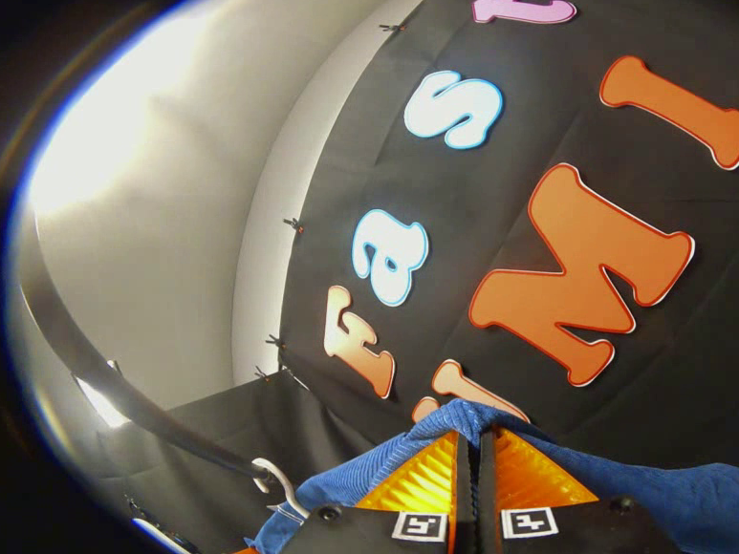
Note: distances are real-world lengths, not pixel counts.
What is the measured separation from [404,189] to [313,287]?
44.6 centimetres

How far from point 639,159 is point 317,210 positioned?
0.818m

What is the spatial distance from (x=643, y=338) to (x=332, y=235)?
78.8 cm

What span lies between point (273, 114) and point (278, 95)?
10.0cm

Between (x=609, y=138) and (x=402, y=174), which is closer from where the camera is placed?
(x=609, y=138)

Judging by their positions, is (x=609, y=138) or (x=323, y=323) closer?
(x=609, y=138)

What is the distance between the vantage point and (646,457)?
335 millimetres

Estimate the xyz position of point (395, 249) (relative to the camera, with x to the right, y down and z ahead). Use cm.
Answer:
(5.7, -6.9, 69.3)

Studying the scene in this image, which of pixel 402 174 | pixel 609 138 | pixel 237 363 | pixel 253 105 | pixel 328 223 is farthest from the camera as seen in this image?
pixel 237 363

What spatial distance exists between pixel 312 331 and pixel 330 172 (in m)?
0.542

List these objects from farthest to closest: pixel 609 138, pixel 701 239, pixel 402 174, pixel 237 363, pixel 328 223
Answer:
pixel 237 363, pixel 328 223, pixel 402 174, pixel 609 138, pixel 701 239

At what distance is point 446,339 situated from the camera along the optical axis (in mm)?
616

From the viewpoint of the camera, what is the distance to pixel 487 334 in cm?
55.0

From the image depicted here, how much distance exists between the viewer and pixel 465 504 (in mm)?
67

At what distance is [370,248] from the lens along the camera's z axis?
0.747 meters

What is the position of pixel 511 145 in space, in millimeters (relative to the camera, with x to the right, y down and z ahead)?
(242, -284, 478)

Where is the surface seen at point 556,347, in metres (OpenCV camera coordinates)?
(0.324, 0.143, 0.455)

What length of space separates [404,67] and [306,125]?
51.8 centimetres

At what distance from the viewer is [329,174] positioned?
2.838 ft

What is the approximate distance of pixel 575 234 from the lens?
0.417 meters

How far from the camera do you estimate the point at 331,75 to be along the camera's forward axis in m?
0.996

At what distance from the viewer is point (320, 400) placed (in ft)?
3.203
